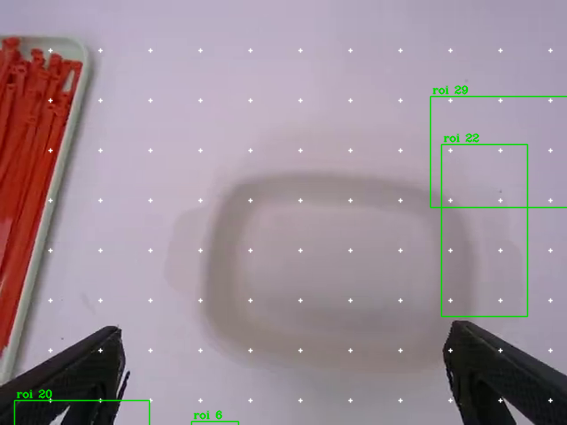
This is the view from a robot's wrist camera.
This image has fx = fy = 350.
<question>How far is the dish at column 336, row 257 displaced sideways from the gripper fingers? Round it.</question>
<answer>4 cm right</answer>
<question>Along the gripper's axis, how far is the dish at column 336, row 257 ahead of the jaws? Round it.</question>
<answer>~17 cm</answer>
